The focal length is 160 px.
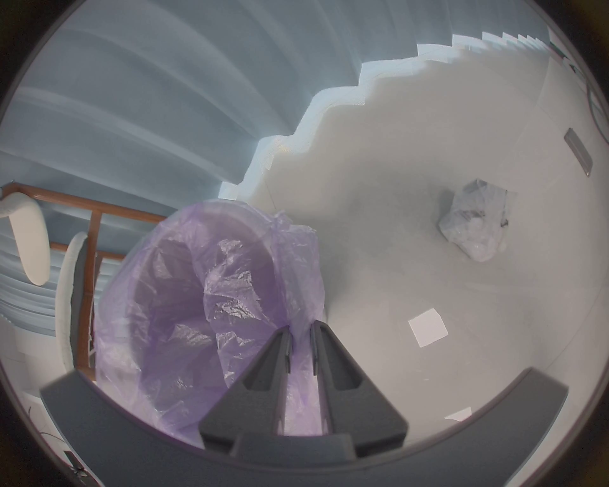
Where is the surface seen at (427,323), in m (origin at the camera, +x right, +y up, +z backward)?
(0.200, -0.129, -0.210)

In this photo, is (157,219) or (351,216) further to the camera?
(157,219)

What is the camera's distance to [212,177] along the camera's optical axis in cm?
49.7

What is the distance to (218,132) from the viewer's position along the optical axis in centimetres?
35.1

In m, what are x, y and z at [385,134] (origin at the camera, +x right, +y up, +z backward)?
(0.180, 0.241, -0.298)

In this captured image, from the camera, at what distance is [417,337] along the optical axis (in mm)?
213

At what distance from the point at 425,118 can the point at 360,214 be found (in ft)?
0.899

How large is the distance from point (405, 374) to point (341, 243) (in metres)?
0.271

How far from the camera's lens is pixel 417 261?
23.7 cm

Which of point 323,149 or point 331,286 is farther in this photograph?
point 323,149

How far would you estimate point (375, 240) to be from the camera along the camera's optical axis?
28.1 centimetres

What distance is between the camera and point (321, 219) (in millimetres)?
347

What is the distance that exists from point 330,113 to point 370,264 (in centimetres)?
42.5

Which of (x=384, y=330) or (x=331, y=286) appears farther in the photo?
(x=331, y=286)

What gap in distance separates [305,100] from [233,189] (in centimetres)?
37.9

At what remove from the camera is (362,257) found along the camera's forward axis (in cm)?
28.9

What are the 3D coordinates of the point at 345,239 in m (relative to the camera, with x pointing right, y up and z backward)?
(0.080, 0.010, -0.312)

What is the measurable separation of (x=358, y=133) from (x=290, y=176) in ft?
0.673

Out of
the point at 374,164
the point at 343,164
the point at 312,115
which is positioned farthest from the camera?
the point at 312,115

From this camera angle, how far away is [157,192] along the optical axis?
0.358 meters

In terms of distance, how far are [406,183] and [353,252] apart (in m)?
0.166

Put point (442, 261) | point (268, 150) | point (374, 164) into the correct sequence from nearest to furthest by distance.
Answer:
point (442, 261) < point (374, 164) < point (268, 150)

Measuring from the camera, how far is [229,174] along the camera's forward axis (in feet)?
1.410
